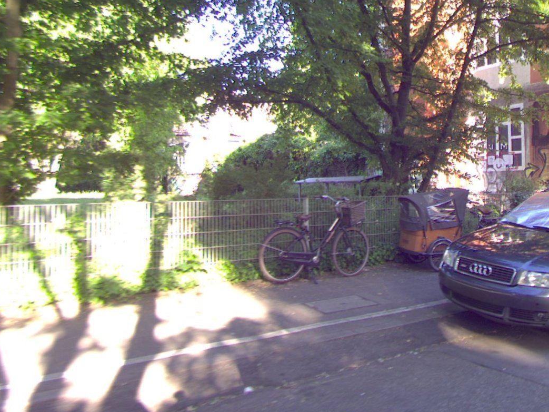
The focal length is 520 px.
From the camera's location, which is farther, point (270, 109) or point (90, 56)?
point (270, 109)

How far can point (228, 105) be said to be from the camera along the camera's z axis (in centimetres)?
1272

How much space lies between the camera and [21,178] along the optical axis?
8.72 meters

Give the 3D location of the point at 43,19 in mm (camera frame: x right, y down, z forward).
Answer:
(-3456, -2749, 8391)

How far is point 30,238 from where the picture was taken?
8.33 metres

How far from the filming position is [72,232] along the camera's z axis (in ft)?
28.1

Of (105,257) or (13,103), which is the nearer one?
(105,257)

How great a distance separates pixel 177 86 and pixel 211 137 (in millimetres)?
43132

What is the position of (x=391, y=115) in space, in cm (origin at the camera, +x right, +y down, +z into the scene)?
(272, -201, 1176)

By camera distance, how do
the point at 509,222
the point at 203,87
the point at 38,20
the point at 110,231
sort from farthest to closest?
1. the point at 203,87
2. the point at 38,20
3. the point at 110,231
4. the point at 509,222

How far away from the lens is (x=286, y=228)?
23.9ft

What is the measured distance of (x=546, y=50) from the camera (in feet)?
34.8

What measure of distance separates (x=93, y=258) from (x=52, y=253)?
56 cm

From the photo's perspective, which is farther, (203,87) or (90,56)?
(203,87)

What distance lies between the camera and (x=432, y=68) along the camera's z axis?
14.5 metres

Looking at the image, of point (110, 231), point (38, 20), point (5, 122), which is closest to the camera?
point (5, 122)

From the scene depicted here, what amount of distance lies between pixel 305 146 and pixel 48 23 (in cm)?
1979

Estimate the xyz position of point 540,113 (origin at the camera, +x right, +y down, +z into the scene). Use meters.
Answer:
(8.21, -2.72, 14.96)

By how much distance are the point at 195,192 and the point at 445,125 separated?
576cm

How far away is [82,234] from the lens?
24.6ft

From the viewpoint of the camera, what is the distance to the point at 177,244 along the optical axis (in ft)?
28.8

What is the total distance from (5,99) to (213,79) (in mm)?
4177

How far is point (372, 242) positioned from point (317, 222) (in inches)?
36.9
